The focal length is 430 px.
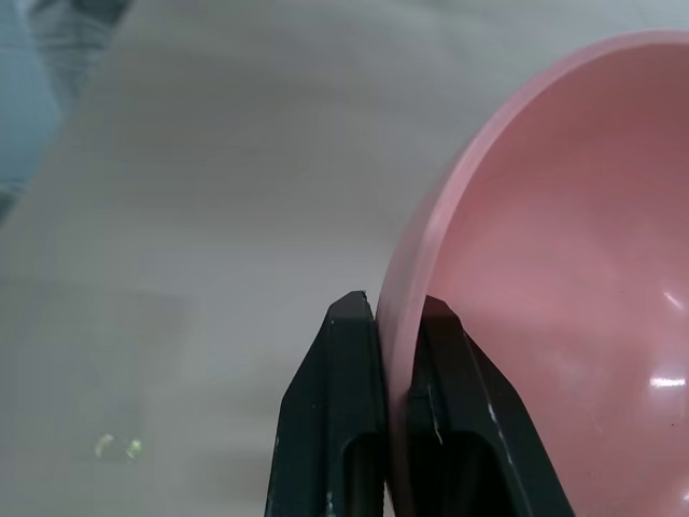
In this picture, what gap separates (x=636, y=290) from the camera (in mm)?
129

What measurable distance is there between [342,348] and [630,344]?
11.1 cm

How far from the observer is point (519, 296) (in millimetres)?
118

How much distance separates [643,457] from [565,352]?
0.044m

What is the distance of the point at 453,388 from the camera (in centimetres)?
6.0

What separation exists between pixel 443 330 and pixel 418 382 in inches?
0.40

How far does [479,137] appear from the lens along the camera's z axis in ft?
0.209

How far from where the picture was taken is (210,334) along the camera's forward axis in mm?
157

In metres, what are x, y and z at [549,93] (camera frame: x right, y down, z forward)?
(0.034, -0.027, 0.068)

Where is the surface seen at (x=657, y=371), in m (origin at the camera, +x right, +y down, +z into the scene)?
(0.100, 0.036, 0.132)

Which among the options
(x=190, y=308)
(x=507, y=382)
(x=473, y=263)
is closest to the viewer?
(x=507, y=382)

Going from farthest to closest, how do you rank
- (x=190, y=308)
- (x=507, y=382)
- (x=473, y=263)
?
(x=190, y=308) → (x=473, y=263) → (x=507, y=382)

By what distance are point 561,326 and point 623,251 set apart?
1.20 inches

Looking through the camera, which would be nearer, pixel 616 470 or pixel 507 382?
pixel 507 382

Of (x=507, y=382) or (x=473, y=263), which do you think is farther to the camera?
(x=473, y=263)

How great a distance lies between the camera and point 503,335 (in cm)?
11.6

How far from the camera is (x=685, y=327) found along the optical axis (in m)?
0.133

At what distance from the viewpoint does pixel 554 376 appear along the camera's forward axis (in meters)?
0.123

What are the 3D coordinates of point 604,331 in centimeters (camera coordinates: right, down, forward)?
(8.1, 2.2, 12.8)

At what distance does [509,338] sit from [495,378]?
5.8cm

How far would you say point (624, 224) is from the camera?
0.124m

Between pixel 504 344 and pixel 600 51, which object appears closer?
pixel 600 51

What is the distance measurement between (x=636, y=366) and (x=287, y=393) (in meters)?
0.122
